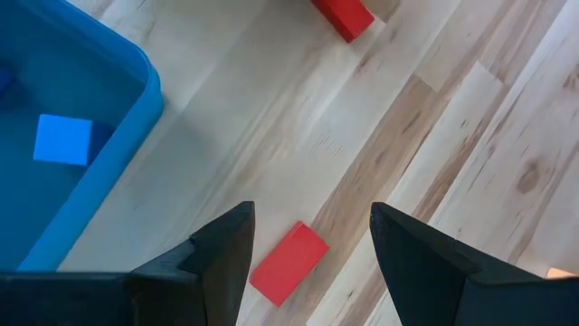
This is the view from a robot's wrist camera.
Prompt: Give the lateral move that would center the gripper on the blue cube @ (62, 140). A rough figure will do. Answer in a sentence.
Response: The sideways correction needed to align the end effector with the blue cube @ (62, 140) is 6 inches to the left.

Prompt: Could you tell me the side and height adjustment to line the gripper up with the blue bin @ (81, 100)? A rough figure will do. Answer in a sentence.
Response: Lining the jaws up with the blue bin @ (81, 100) requires a translation of 6 inches to the left and 1 inch up.

Prompt: Tell me how far the end effector's fingertips are from the red block @ (289, 263). A rough figure will do. Answer in a sentence.
Response: The distance from the fingertips to the red block @ (289, 263) is 5 inches.

Prompt: Estimate how much forward motion is left before the fingertips draw even with the blue cube @ (62, 140). A rough figure will do. Answer in a sentence.
Response: Counting only the direction the gripper points, the blue cube @ (62, 140) is ahead of the jaw tips by 3 inches.

